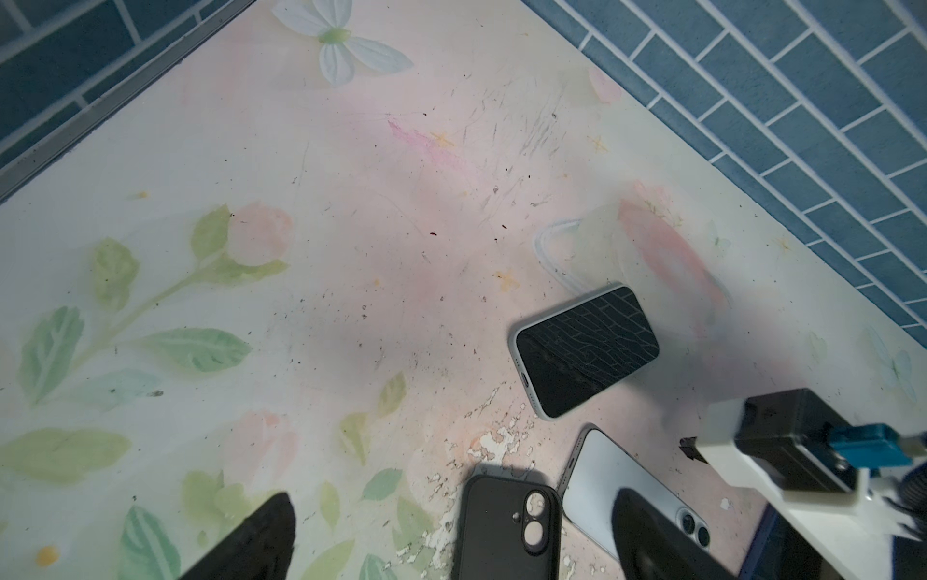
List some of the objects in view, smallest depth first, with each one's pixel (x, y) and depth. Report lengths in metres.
black phone case: [491, 545], 0.217 m
white smartphone: [597, 468], 0.262 m
white smartphone: [565, 355], 0.273 m

